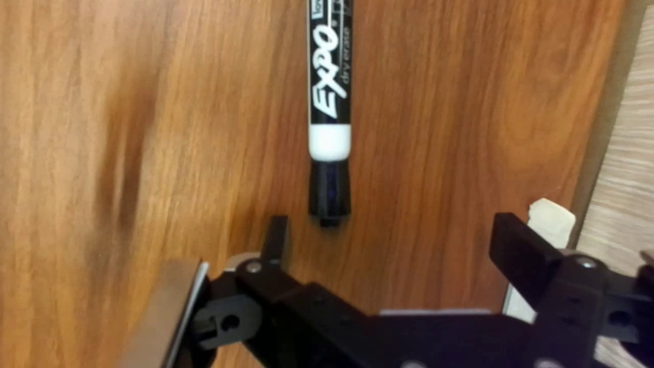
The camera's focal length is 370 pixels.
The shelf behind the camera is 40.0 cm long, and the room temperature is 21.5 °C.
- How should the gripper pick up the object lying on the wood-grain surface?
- Close the jaws gently across its narrow barrel, keeping the cap in place.
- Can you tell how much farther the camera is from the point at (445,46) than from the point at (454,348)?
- 7.4 centimetres.
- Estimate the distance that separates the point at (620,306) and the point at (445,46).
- 10.9 centimetres.
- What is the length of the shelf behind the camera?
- The shelf is 40.0 cm long.
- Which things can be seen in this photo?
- Dry erase marker, wooden surface, black gripper
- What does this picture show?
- A black and white Expo dry erase marker lies on a brown wood-grain surface in front of a black robotic gripper.
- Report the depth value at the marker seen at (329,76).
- 14.0 centimetres.
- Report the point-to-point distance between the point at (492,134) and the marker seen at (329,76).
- 7.7 centimetres.
